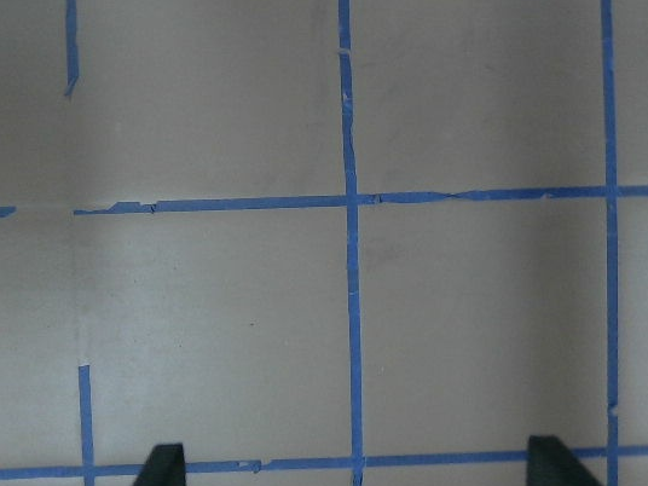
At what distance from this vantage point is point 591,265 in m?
0.512

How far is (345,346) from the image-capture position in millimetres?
506

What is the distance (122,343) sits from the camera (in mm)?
499

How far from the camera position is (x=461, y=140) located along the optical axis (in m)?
0.504

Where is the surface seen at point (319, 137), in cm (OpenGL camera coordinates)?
(-0.4, 9.4, -49.9)

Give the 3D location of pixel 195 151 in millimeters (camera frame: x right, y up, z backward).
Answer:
(-114, 81, -496)

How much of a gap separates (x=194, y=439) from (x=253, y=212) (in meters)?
0.213

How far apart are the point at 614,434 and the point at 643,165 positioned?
0.817 feet

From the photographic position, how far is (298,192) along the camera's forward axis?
0.500 meters

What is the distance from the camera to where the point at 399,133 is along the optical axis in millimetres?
502

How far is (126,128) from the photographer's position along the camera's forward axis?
19.41 inches

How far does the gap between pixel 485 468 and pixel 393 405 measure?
0.104 metres

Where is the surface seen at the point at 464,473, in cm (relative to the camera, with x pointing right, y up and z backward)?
(12.9, -21.2, -51.4)

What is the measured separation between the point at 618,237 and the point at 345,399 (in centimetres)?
28.9

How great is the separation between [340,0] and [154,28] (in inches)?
6.53

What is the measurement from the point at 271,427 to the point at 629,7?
0.497m

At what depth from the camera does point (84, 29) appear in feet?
1.603

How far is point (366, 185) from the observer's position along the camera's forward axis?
502mm
